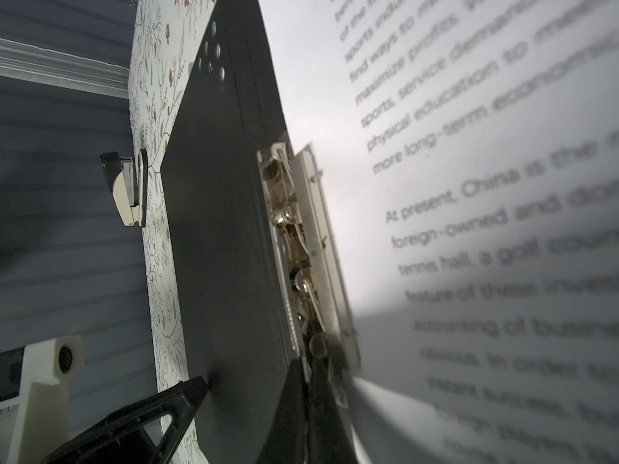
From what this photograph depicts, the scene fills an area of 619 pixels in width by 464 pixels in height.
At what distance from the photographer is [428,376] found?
67 millimetres

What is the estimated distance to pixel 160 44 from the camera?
11.15 inches

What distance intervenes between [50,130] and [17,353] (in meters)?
0.54

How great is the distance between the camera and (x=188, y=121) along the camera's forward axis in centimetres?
21.0

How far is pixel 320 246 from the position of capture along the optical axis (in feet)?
0.31

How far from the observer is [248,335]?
155 millimetres

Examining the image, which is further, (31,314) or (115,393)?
(115,393)

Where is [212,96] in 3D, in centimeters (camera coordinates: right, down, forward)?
(-6.2, -8.1, 16.5)

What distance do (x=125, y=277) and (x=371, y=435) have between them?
2.178ft

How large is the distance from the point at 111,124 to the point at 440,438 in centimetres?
76.4

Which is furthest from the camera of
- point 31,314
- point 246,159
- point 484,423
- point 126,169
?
point 31,314

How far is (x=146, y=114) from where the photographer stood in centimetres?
39.8

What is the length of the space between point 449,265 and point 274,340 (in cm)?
9.7

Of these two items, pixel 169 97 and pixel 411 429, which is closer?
pixel 411 429

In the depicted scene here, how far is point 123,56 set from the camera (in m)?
0.55

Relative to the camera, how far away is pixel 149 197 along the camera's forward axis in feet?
1.44

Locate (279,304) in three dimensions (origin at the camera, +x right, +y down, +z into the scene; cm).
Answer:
(-1.4, 3.2, 12.4)
